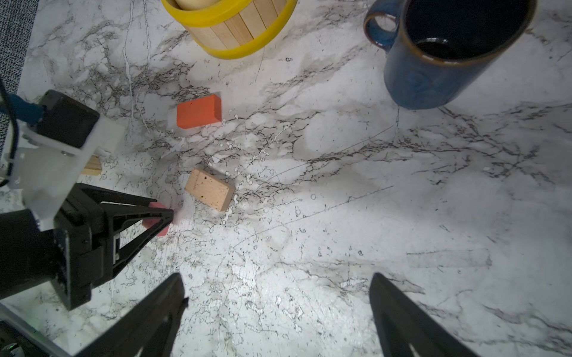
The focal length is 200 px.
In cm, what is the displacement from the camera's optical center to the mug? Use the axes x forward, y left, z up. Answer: (16.1, -13.9, 10.1)
